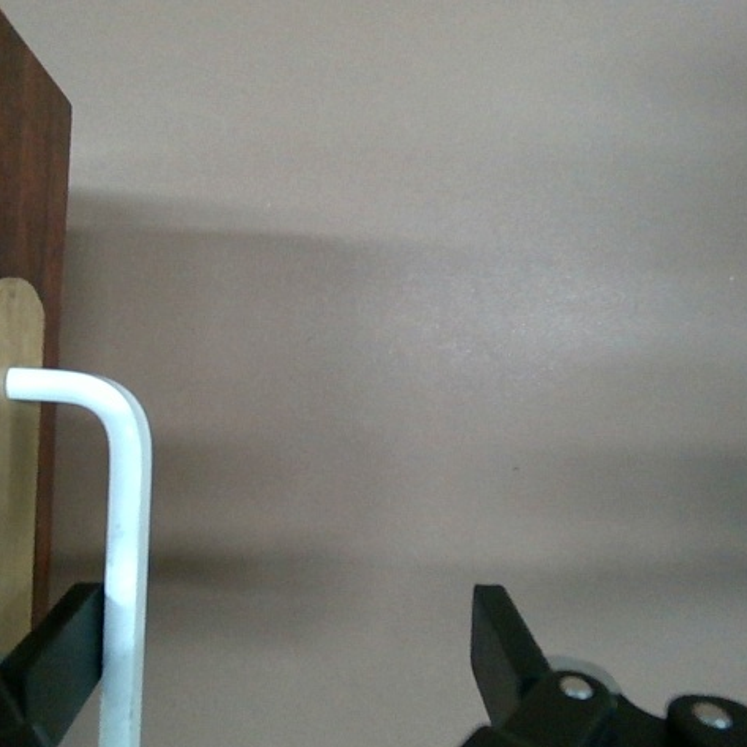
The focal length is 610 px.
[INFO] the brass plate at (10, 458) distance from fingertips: 83 millimetres.
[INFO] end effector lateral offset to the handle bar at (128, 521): Left 36 millimetres.
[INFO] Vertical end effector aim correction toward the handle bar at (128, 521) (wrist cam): Up.
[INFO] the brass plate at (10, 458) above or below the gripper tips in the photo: Above.
